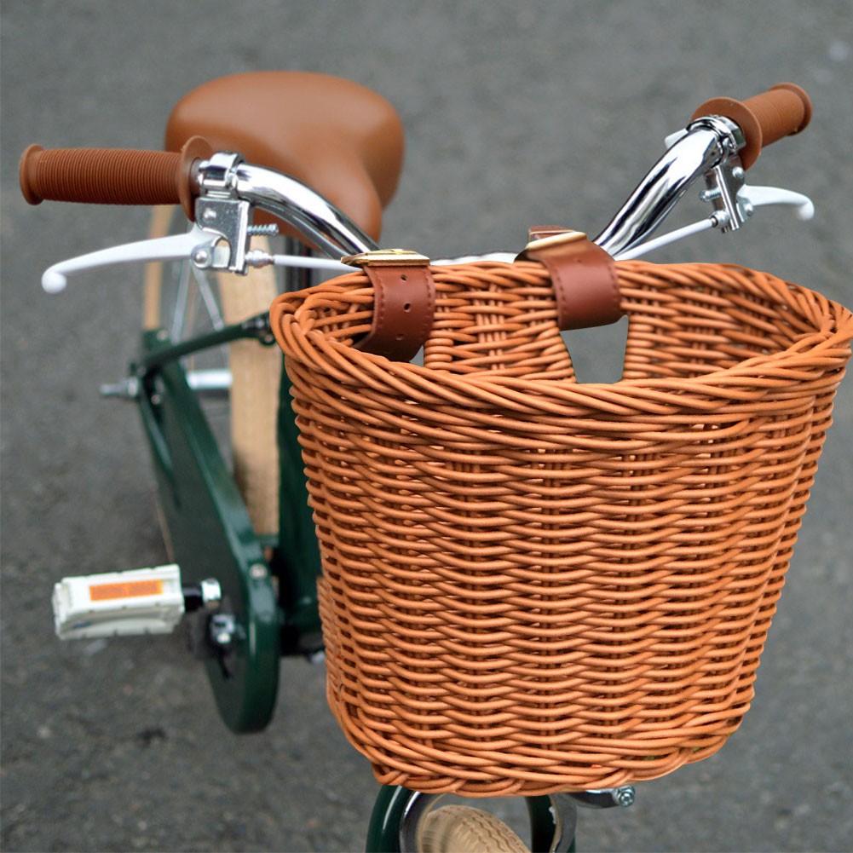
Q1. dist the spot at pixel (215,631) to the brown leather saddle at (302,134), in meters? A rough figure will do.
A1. 0.37m.

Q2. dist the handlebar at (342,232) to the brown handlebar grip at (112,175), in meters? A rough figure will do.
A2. 0.14m.

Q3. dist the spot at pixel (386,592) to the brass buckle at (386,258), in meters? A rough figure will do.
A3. 0.19m.

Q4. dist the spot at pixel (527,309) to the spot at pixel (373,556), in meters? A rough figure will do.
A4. 0.19m.

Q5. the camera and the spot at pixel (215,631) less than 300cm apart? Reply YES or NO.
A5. YES.

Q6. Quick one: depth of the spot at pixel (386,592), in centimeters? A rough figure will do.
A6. 87cm.

